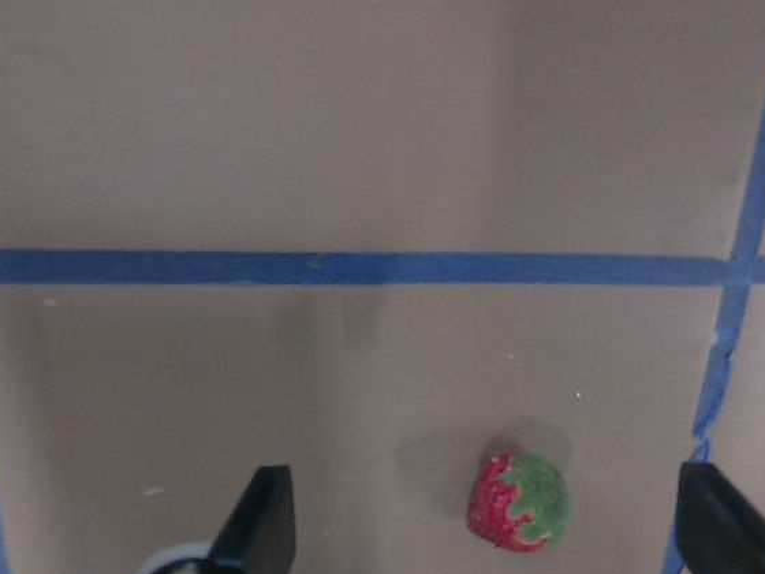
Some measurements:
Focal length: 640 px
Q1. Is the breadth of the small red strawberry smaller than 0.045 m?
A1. Yep.

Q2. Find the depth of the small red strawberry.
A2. 0.194 m.

